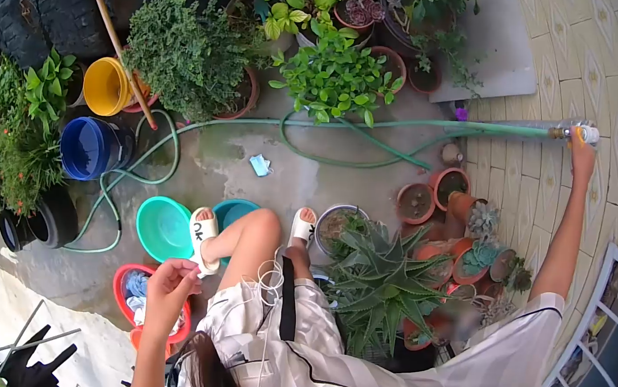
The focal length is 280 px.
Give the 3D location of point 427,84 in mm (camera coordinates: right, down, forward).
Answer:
(534, -455, 1049)

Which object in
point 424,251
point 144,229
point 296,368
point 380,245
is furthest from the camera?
point 144,229

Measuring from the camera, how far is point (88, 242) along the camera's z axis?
148.8 cm

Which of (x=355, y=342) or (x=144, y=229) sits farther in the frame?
(x=144, y=229)

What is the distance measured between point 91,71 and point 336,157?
1.21 metres

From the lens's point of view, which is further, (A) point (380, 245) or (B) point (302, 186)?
(B) point (302, 186)

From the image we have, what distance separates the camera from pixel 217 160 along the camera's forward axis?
130.5 centimetres

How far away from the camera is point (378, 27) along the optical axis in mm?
1068

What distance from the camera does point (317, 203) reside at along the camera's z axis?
4.190ft

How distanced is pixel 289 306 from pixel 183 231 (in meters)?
1.02

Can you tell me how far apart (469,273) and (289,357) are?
0.73m

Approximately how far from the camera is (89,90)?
34.22 inches

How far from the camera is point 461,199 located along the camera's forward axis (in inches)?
32.72

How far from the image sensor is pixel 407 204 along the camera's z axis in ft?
3.82

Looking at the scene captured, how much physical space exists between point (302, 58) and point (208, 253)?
0.77 m

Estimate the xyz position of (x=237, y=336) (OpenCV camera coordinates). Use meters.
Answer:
(-0.107, 0.235, 0.391)

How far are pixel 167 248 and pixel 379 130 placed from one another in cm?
129.7

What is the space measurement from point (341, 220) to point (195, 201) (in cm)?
76.1

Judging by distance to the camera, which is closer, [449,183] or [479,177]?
[479,177]

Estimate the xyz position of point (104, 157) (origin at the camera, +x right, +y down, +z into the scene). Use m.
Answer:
(-0.968, -0.160, 1.033)

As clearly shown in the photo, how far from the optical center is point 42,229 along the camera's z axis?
1.22 meters

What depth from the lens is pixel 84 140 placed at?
1690 mm

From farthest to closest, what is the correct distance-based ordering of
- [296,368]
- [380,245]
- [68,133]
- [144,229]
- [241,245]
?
[144,229], [68,133], [380,245], [241,245], [296,368]
